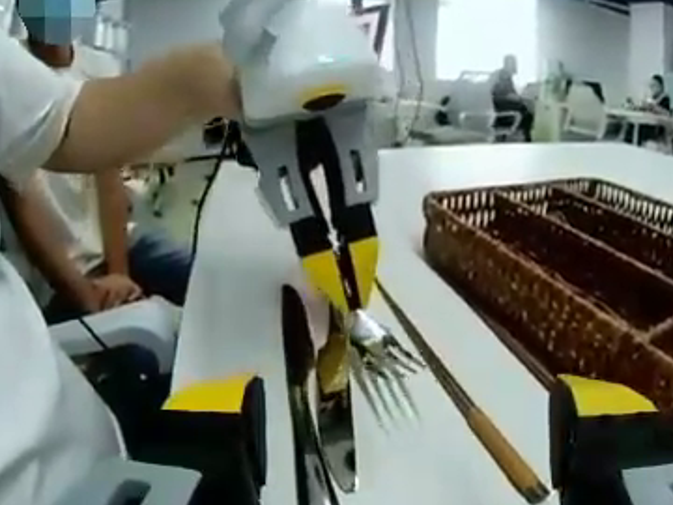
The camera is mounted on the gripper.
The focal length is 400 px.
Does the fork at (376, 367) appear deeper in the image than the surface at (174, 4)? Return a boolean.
False

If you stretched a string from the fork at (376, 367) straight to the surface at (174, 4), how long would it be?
My estimate is 4.203 m.

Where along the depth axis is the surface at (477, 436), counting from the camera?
I'd estimate 0.167 m.

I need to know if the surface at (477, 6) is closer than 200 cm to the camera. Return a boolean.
False

